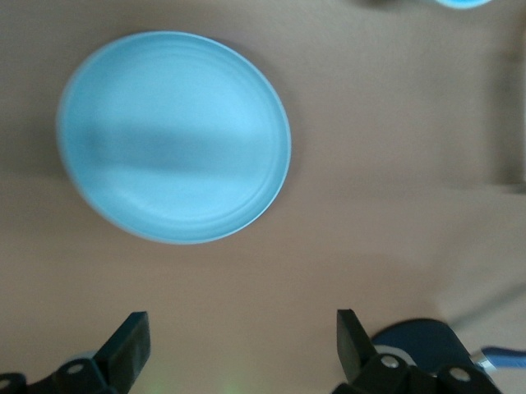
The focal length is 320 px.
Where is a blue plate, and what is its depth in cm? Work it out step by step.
Location: (174, 135)
Opposite edges: (58, 137), (289, 137)
Size in the image = 289 - 58 = 231 px
Real size ≈ 20.7 cm
Depth = focal length * real size / size in the image = 320 * 20.7 / 231 = 28.7 cm
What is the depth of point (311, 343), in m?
0.479
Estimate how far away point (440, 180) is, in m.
0.350
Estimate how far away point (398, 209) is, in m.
0.365
